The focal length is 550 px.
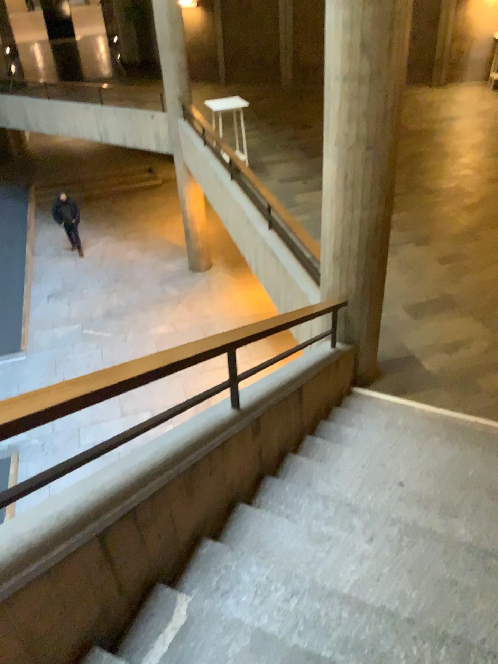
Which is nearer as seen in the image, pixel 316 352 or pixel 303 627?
pixel 303 627

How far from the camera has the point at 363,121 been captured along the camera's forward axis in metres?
3.69

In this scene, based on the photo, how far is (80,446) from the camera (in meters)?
1.69

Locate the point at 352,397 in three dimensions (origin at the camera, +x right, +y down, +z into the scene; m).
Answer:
(0.89, 0.61, 4.66)

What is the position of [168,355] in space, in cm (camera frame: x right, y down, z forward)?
(-29, 11, 201)

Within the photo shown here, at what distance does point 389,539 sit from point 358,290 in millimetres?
2250

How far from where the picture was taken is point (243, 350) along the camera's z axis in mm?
2760

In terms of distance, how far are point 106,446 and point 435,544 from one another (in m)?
1.66

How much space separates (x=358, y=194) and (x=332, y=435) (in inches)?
67.9

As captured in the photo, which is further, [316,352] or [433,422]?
[433,422]

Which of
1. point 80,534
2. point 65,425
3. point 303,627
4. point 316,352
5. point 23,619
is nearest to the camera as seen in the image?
point 23,619

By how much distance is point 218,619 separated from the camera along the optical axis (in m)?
1.91

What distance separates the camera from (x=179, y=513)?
2.13 meters

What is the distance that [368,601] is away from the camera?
6.95 ft

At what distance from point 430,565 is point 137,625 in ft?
4.19

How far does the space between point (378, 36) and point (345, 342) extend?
2.22 meters

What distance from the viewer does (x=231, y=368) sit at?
262 centimetres

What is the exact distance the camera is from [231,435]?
2492 millimetres

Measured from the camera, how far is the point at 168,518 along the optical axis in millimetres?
2055

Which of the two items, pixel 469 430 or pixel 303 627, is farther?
pixel 469 430

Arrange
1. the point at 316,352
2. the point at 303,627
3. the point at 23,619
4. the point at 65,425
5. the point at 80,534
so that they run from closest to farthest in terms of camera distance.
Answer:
the point at 23,619, the point at 80,534, the point at 65,425, the point at 303,627, the point at 316,352

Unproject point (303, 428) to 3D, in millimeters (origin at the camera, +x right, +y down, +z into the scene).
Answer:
(360, 667, 3562)

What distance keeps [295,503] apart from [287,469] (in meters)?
0.37
